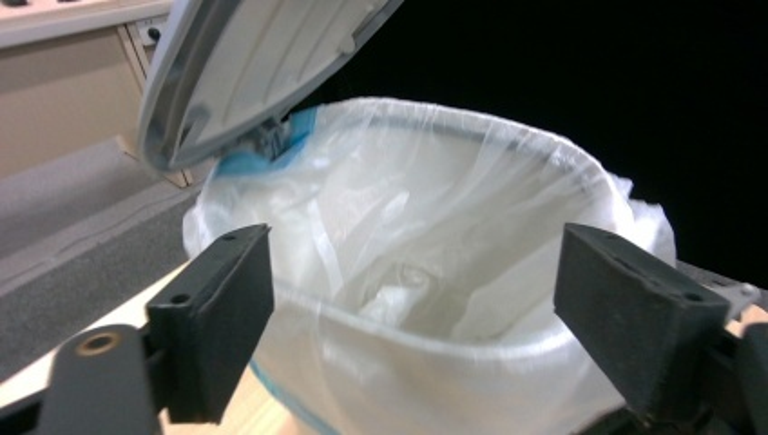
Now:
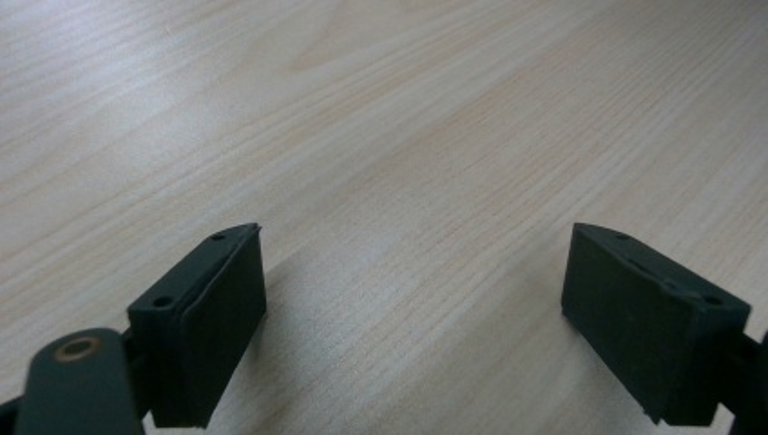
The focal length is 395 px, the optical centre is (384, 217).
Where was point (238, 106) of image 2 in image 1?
out of view
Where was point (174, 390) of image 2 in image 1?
on the gripper
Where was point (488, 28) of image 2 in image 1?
out of view
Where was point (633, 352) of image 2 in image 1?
on the gripper
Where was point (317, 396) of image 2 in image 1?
out of view
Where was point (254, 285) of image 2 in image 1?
on the gripper
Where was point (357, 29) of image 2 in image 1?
out of view
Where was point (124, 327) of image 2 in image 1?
on the gripper
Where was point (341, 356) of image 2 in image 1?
out of view
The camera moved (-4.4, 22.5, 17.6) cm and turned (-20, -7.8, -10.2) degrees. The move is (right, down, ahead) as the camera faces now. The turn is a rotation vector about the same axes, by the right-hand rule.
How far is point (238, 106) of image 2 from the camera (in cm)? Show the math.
Same point in image 1: out of view, so can't triangulate
Estimated depth: about 14.0 cm
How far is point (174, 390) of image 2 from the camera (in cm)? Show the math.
Same point in image 1: it moves with the camera, so can't triangulate
Estimated depth: about 6.2 cm
